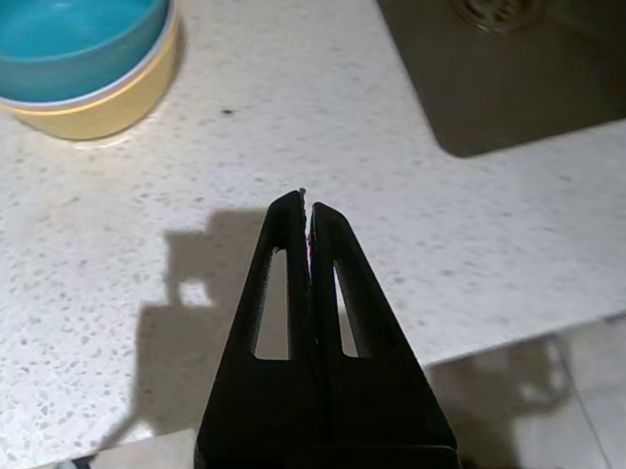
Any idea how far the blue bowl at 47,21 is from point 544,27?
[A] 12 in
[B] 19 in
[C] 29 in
A

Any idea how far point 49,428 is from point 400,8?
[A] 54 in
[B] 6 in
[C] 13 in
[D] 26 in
C

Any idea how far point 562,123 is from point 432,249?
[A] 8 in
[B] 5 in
B

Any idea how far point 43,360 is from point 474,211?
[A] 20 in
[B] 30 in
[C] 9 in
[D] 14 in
C

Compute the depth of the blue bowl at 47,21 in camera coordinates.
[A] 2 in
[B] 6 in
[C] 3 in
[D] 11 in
D

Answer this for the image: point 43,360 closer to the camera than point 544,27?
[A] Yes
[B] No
A

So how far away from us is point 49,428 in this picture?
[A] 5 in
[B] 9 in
B

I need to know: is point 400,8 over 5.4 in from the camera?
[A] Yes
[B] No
A

